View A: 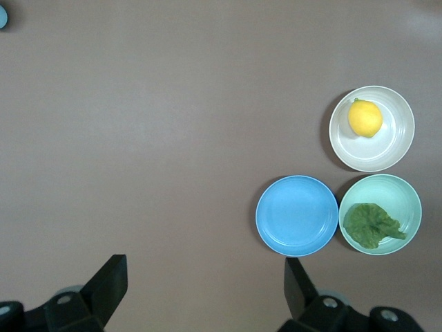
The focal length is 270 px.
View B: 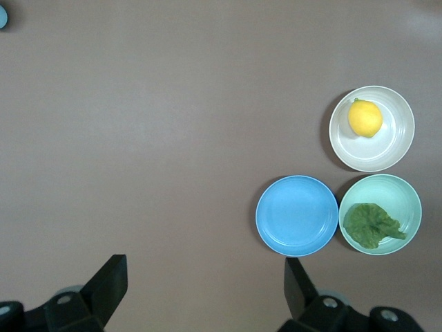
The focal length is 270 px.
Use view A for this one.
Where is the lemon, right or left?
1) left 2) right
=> 2
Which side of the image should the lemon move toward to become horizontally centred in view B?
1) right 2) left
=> 2
